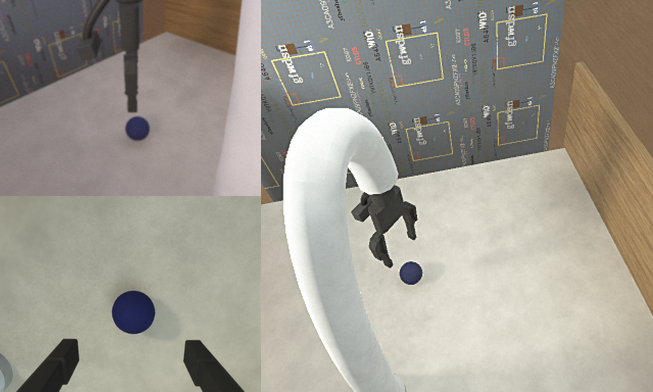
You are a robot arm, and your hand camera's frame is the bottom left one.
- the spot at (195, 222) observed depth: 20.2 centimeters.
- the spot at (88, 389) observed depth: 26.8 centimeters.
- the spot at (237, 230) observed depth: 20.4 centimeters.
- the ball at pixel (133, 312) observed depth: 17.6 centimeters.
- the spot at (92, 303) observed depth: 23.1 centimeters.
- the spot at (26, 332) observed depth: 24.4 centimeters.
